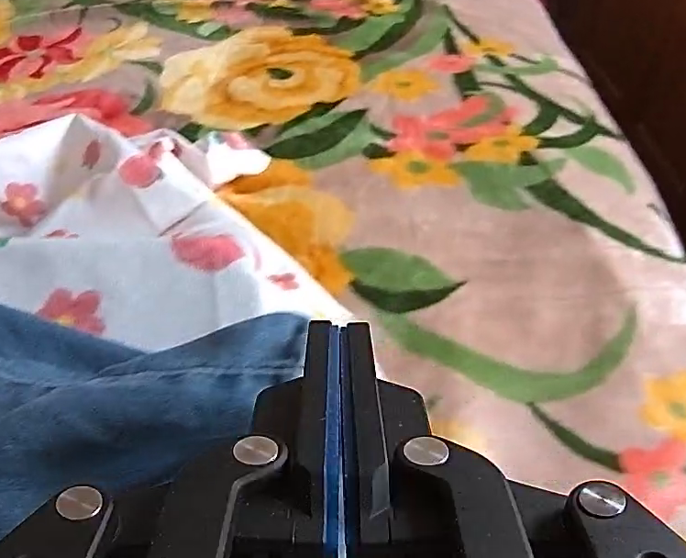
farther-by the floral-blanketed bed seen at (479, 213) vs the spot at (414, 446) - 19.6 in
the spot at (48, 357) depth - 6.5 in
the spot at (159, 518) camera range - 2.5 in
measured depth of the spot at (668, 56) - 41.9 in
